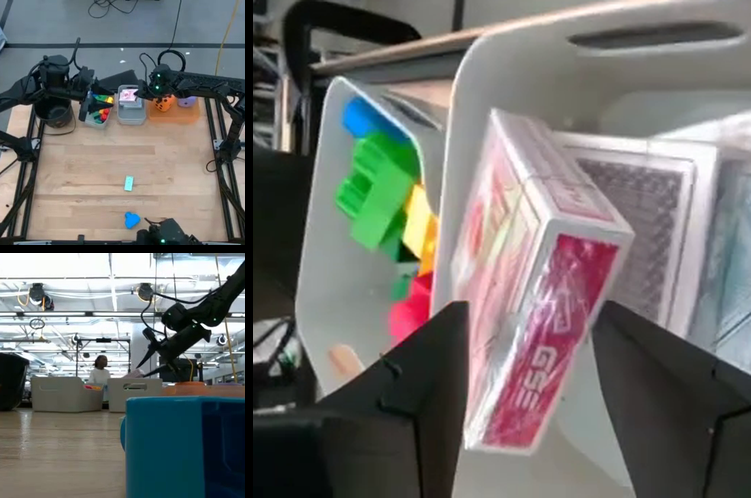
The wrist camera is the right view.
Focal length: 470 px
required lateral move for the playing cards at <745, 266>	Right.
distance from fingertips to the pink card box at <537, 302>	0.006 metres.
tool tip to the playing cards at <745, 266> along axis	0.029 metres.
